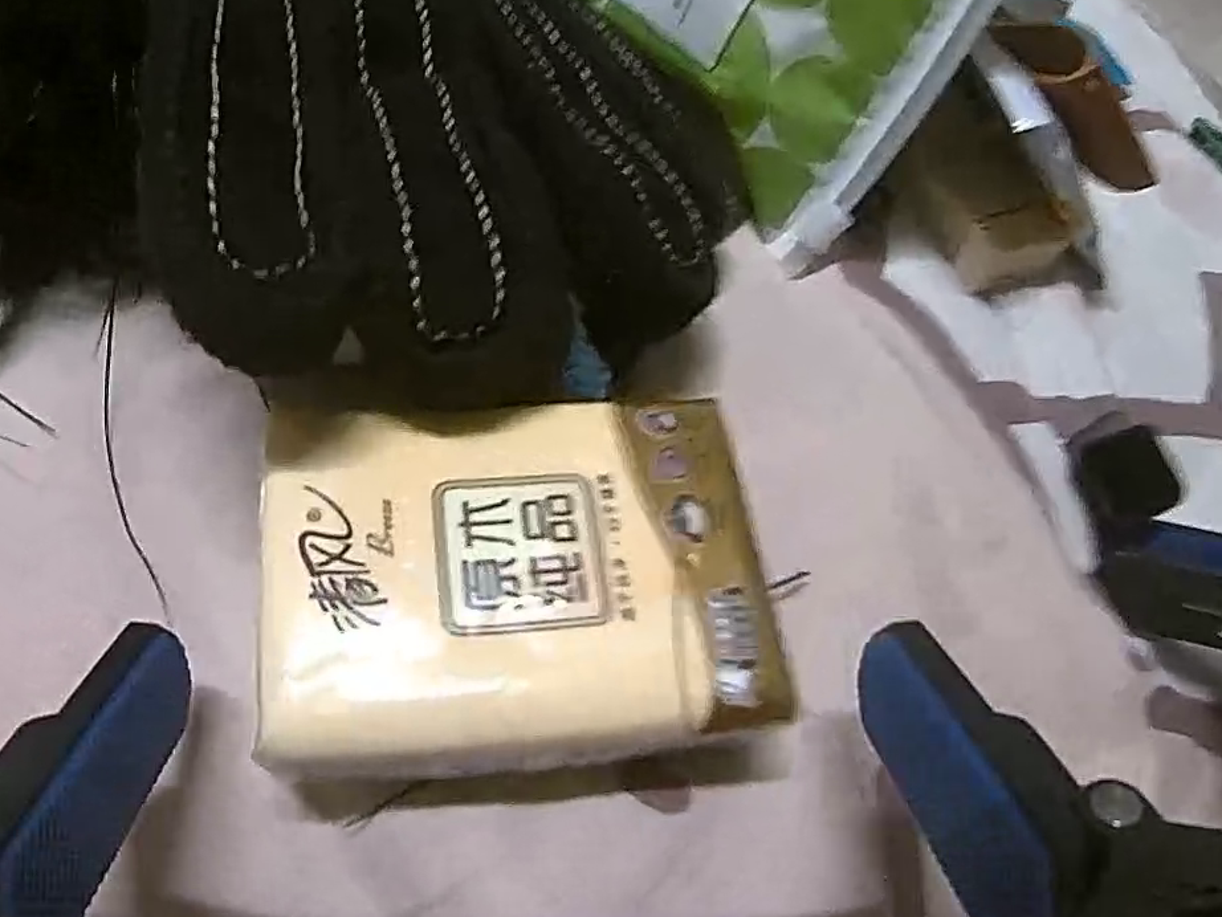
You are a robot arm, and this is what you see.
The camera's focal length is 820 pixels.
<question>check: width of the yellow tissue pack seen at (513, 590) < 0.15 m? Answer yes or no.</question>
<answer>yes</answer>
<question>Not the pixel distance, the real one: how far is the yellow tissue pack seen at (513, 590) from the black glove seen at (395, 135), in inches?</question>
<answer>roughly 2.8 in</answer>
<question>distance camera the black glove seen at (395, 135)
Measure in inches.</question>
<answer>roughly 4.8 in</answer>
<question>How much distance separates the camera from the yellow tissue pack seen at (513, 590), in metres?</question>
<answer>roughly 0.107 m</answer>
